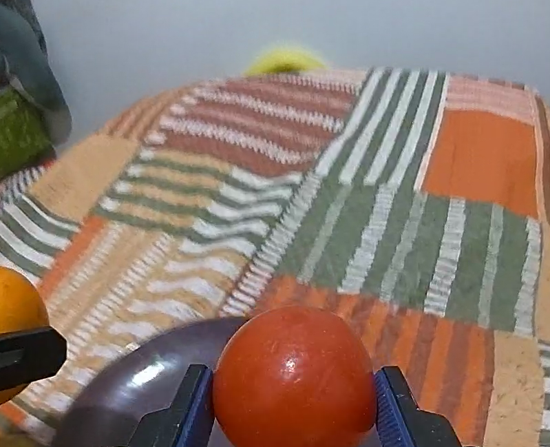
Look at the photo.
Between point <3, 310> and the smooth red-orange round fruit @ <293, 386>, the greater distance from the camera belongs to point <3, 310>.
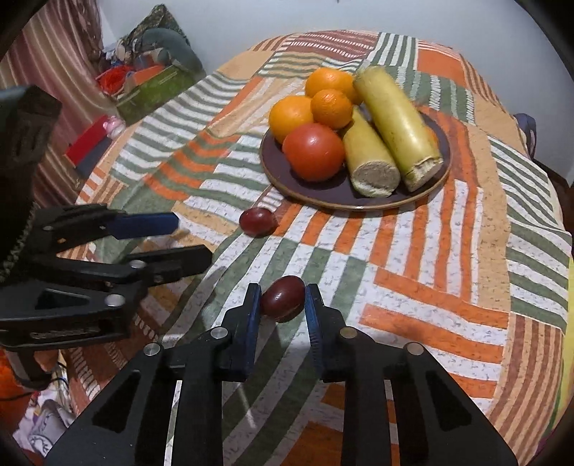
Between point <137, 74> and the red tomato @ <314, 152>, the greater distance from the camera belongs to point <137, 74>.
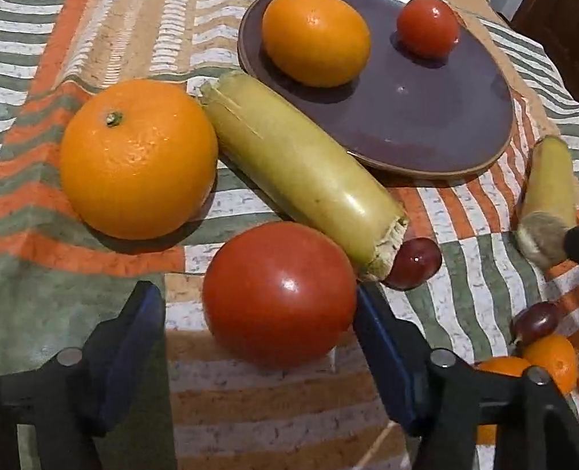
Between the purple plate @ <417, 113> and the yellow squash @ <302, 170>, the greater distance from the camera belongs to the purple plate.
